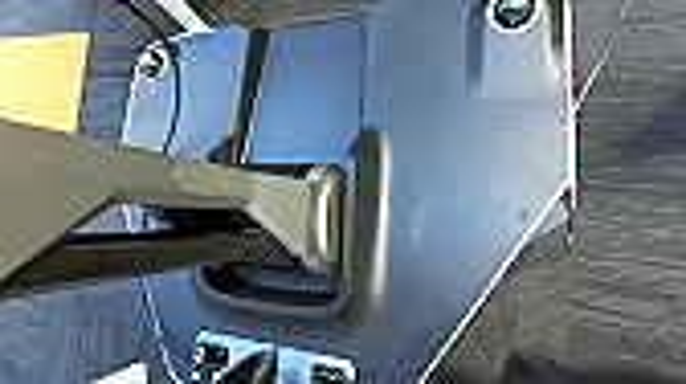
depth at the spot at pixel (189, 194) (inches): 9.2
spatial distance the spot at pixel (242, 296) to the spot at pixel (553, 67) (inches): 17.9
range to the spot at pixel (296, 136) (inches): 20.5
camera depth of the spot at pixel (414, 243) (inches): 16.1
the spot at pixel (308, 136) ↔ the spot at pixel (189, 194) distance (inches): 11.7
